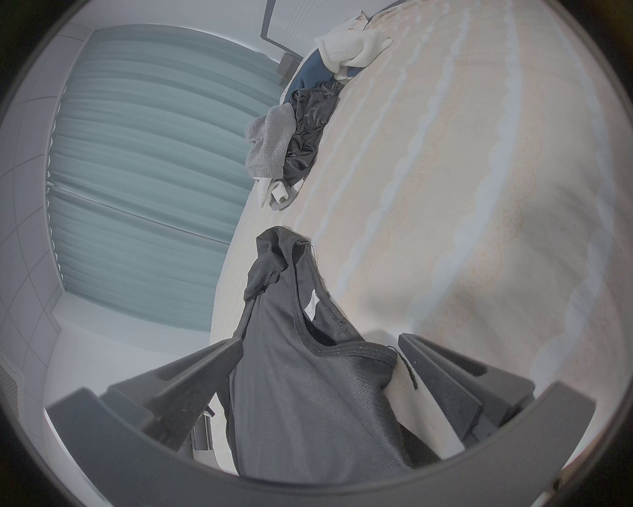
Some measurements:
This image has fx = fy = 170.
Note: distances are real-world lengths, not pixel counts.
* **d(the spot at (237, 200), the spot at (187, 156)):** 59 cm
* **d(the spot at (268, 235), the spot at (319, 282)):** 17 cm
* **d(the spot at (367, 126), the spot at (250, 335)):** 43 cm
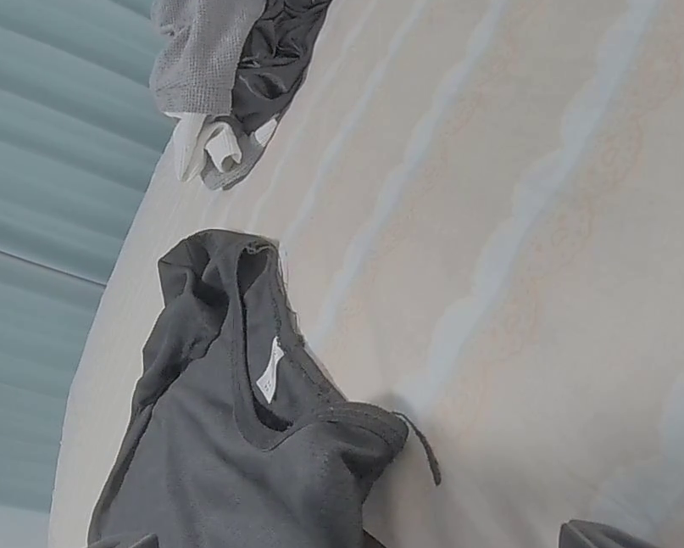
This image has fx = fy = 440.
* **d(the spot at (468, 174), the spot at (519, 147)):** 2 cm
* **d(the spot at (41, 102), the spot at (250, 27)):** 140 cm
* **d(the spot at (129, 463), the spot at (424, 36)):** 46 cm
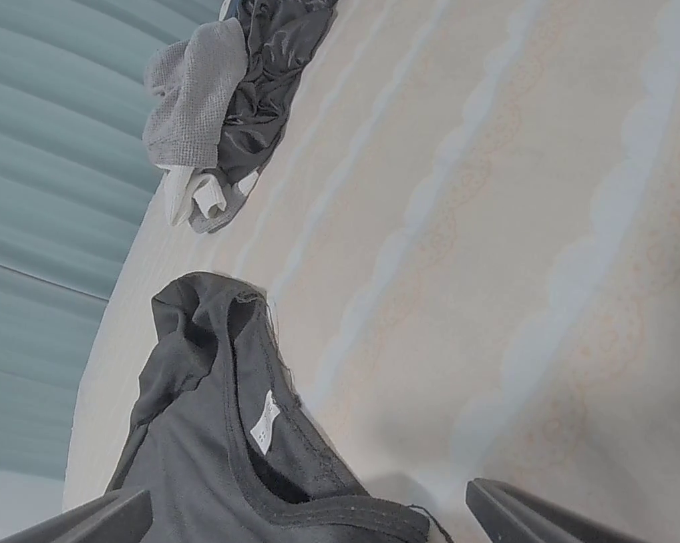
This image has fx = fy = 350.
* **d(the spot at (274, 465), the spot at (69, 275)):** 174 cm
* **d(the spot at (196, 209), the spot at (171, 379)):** 18 cm
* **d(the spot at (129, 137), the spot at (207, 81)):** 131 cm
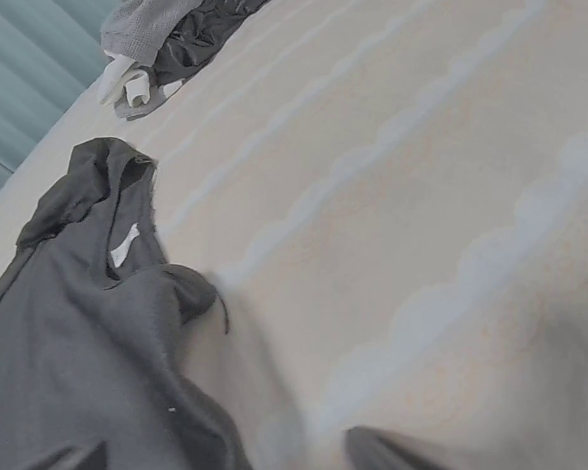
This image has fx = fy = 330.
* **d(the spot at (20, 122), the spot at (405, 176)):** 179 cm
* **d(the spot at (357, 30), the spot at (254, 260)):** 20 cm
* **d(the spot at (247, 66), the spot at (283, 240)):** 22 cm
